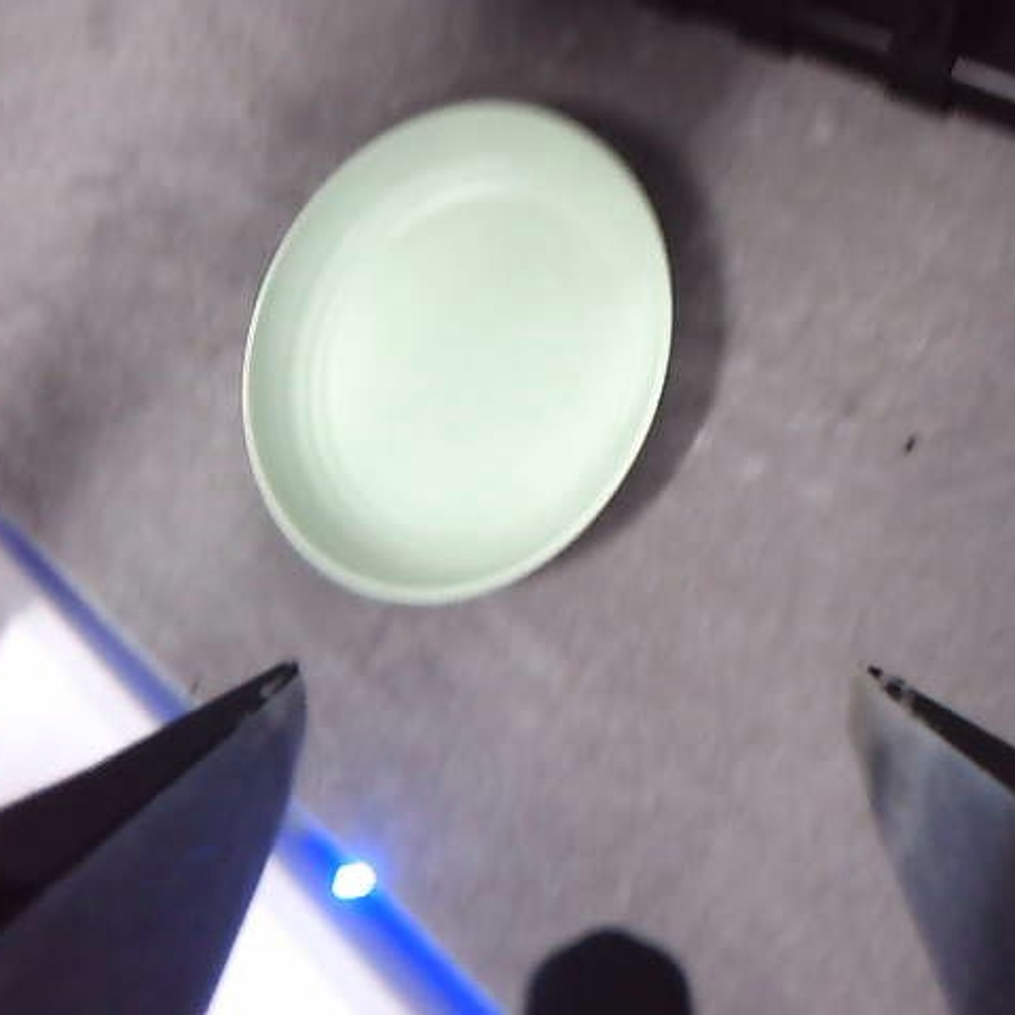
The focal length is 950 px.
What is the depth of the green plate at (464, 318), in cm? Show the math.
Physical size ≈ 20.4 cm
Edges: (376, 594), (538, 109)
Size in the image = √((538 - 376)² + (594 - 109)²) = 511 px
Depth = focal length × physical size / size in the image = 950 × 20.4 / 511 = 37.9 cm
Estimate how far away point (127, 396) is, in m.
0.486
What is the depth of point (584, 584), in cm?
37.2
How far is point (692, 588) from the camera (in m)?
0.354
